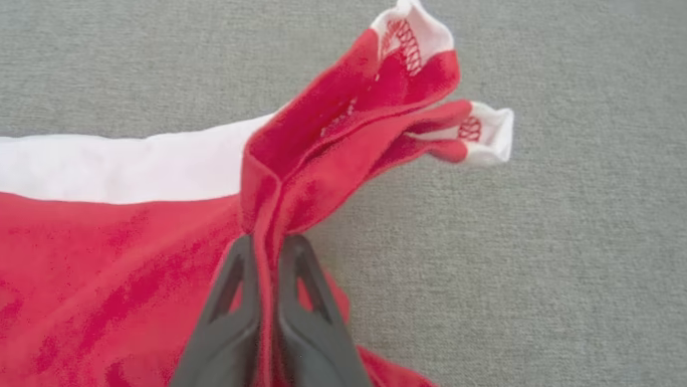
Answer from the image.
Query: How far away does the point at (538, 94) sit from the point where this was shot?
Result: ~0.265 m
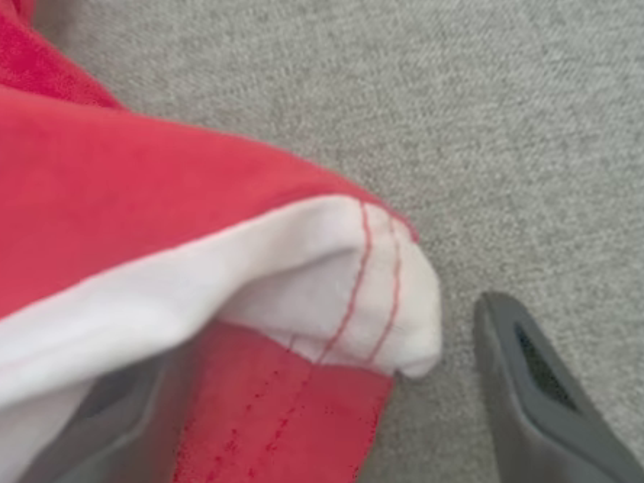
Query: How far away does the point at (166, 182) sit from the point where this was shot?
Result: ~0.095 m
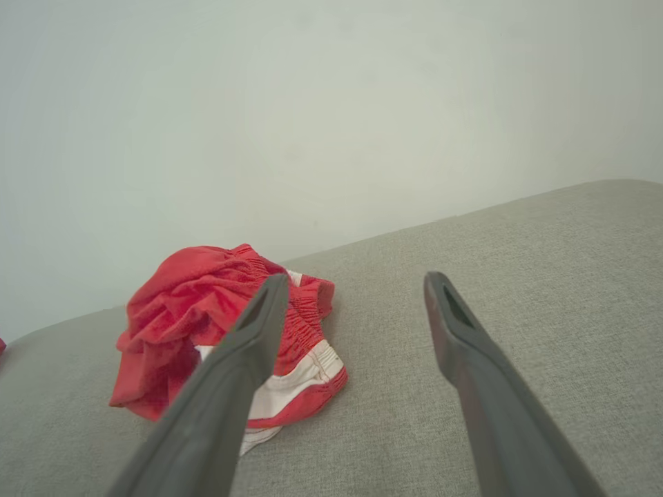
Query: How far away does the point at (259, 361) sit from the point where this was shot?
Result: ~0.087 m
